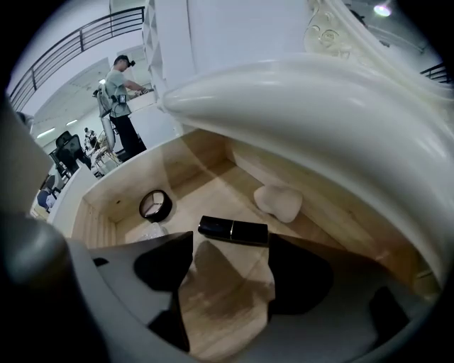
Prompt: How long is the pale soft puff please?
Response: 5.6 centimetres

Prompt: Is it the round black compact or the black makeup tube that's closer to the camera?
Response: the black makeup tube

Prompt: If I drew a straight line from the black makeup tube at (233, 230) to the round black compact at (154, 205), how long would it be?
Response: 11.9 centimetres

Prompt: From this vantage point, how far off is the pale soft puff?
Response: 11.5 centimetres

